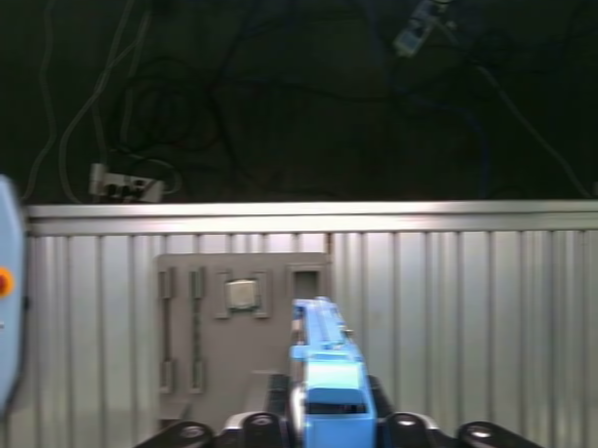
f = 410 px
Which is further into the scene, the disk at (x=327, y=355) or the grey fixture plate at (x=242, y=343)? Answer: The grey fixture plate
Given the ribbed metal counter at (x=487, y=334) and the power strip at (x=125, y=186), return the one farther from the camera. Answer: The power strip
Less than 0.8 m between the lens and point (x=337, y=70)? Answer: Nope
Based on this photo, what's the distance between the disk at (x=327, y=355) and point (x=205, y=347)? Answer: 0.378 m
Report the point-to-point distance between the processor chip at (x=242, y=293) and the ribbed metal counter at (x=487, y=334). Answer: 0.306 m
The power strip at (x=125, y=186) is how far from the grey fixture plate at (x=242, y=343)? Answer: 0.985 m
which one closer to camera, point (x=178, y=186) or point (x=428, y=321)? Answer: Point (x=428, y=321)
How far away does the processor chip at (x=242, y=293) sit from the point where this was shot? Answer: 0.472 m
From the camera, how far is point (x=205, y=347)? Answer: 0.481 m
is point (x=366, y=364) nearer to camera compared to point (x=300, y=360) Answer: Nope
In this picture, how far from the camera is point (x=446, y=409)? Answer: 0.493 m
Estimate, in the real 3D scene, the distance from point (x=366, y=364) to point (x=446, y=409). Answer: 0.116 m
